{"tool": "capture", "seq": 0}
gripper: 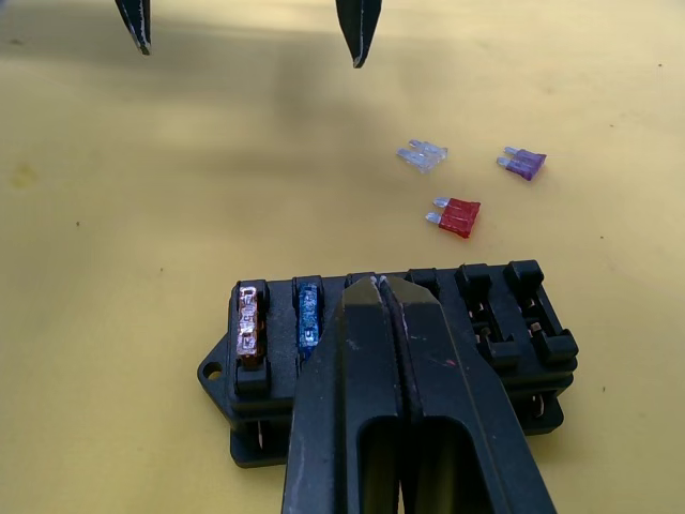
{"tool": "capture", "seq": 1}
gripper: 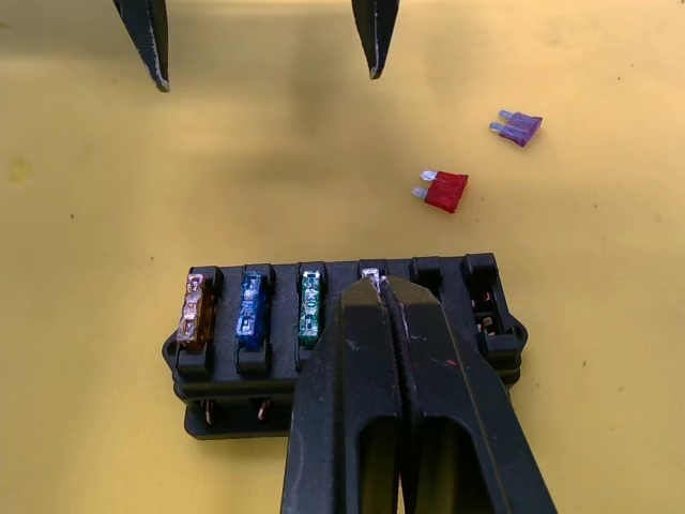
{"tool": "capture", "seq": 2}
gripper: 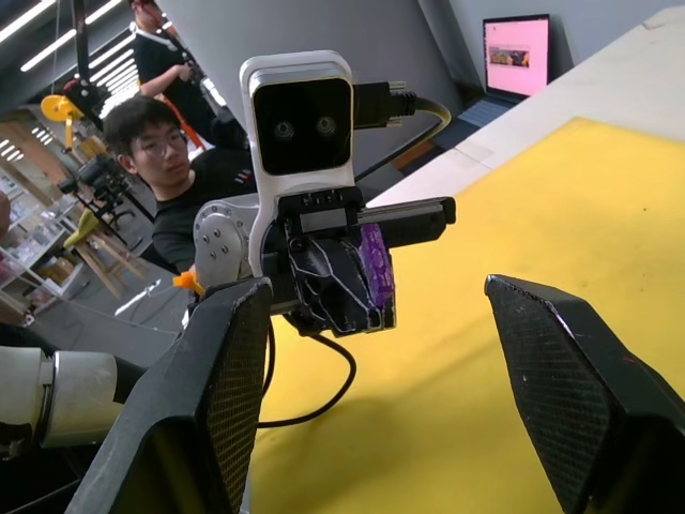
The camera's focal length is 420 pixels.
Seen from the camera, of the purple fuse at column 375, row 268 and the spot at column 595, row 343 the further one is the purple fuse at column 375, row 268.
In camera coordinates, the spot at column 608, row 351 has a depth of 2.6 inches.
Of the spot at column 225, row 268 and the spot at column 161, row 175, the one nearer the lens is the spot at column 225, row 268.
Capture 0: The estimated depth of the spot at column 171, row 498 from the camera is 4.0 inches.
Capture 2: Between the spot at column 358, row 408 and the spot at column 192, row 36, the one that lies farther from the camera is the spot at column 192, row 36.
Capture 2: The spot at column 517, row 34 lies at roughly 40.3 inches from the camera.
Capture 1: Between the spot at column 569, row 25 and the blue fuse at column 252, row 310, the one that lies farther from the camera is the spot at column 569, row 25.
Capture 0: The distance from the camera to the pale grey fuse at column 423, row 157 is 7.3 inches.
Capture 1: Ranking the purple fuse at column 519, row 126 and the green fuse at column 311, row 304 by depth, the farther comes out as the purple fuse.
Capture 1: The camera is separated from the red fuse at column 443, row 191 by 6.2 inches.
